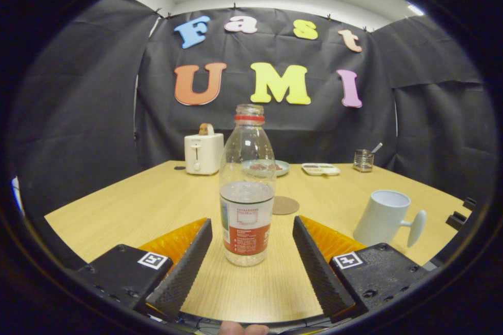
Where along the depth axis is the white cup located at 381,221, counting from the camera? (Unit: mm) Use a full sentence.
The white cup located at 381,221 lies at roughly 188 mm from the camera.

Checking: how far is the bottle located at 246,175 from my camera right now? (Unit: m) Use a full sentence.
The distance from the camera to the bottle located at 246,175 is 0.161 m.

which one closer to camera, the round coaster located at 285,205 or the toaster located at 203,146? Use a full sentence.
Depth-wise, of the round coaster located at 285,205 and the toaster located at 203,146, the nearer is the round coaster.

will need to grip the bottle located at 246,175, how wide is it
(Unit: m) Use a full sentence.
A grasp on the bottle located at 246,175 requires a jaw opening of about 0.056 m.

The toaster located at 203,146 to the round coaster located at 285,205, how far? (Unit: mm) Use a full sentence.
The straight-line distance between the toaster located at 203,146 and the round coaster located at 285,205 is 373 mm.

